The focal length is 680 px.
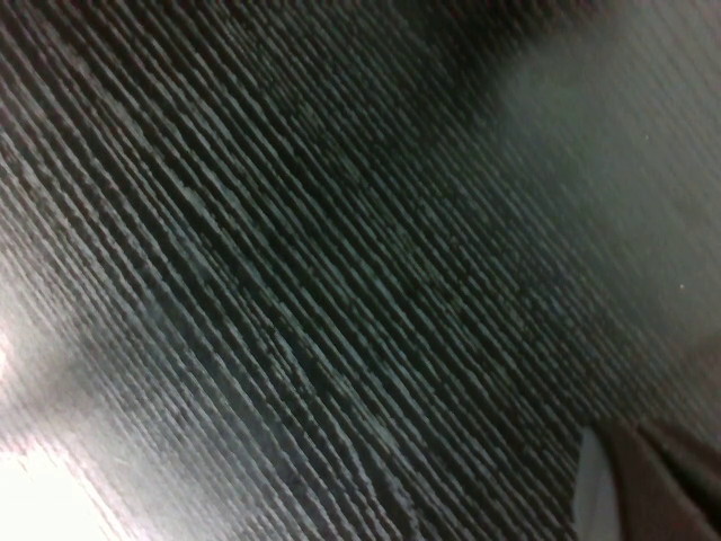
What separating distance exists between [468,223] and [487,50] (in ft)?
0.19

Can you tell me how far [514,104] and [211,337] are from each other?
0.13 m

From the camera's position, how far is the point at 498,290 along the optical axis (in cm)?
23.4

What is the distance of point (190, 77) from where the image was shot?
0.767 ft

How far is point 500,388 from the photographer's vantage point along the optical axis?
23.4 centimetres

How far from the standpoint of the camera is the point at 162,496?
235 millimetres

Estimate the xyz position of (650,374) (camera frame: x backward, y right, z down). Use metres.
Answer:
(-0.234, 0.099, 0.030)

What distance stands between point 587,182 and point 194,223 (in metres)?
0.14

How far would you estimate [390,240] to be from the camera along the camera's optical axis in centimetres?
23.4

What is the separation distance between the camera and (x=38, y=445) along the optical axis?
23.5 cm

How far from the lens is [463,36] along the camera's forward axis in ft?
0.77

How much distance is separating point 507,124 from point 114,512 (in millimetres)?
188

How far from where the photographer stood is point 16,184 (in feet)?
0.77

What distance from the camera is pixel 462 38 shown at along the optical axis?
0.766 feet

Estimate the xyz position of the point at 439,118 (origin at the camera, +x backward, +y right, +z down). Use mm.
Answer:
(-234, 28, -57)

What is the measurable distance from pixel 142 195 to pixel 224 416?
0.08m

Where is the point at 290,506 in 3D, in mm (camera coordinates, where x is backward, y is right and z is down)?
(-235, -23, 76)

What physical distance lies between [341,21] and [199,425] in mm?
146
